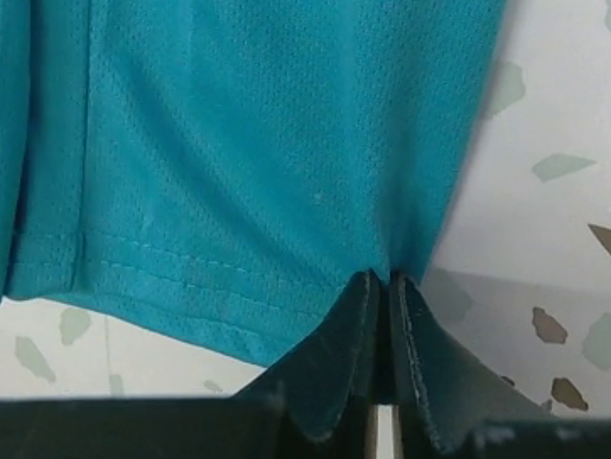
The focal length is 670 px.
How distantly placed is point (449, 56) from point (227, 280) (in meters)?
0.074

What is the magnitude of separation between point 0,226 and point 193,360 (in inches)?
2.24

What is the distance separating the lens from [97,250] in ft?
0.561

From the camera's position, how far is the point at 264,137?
14.5cm

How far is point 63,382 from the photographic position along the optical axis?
20.0 centimetres

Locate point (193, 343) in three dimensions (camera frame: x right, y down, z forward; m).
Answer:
(-0.028, 0.029, 0.173)

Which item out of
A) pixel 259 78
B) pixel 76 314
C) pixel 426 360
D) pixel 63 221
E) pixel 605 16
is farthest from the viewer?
pixel 76 314

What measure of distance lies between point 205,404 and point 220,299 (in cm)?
12.8

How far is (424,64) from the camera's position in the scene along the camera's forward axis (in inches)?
4.99

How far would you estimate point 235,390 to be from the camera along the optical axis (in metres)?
0.180

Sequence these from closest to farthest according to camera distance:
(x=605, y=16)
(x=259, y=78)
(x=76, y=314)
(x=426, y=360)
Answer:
1. (x=426, y=360)
2. (x=605, y=16)
3. (x=259, y=78)
4. (x=76, y=314)

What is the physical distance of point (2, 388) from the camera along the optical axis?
0.209 meters

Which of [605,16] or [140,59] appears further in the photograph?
[140,59]

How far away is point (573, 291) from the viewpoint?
13.8 centimetres

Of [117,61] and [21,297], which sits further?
[21,297]

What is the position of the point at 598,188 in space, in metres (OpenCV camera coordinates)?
(0.060, -0.008, 0.129)

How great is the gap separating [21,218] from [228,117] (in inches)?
2.33

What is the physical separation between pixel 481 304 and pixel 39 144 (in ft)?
0.356

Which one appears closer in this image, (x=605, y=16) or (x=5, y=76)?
(x=605, y=16)

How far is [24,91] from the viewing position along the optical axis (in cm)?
15.4

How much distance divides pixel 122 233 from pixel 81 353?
0.149 feet

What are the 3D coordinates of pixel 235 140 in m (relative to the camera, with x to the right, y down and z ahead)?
(-0.015, -0.019, 0.148)

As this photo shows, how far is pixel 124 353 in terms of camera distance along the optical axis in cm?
18.8
